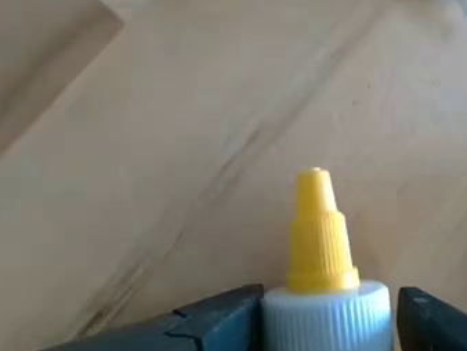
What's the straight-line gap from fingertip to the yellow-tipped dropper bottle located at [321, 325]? Approx. 22 mm
